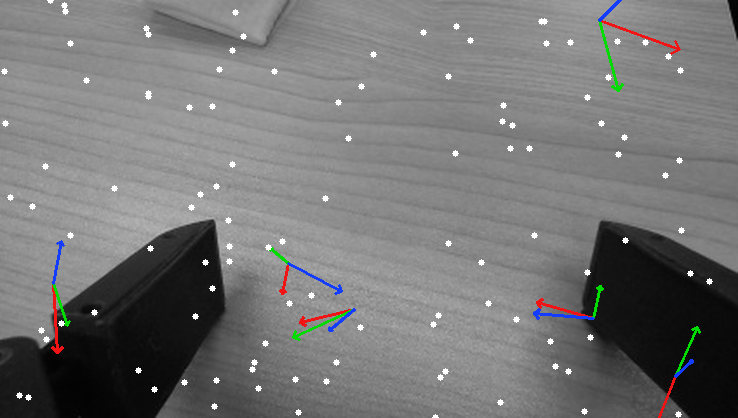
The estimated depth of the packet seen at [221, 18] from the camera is 0.137 m.
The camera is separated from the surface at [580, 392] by 0.091 m.
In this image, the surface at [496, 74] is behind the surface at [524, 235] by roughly 0.027 m.
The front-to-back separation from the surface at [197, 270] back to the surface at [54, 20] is 0.077 m.
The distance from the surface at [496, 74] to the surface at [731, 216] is 0.083 m.
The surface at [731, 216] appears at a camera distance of 0.111 m.
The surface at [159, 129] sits 0.127 m from the camera.
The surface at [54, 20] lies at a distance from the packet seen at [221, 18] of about 0.074 m.
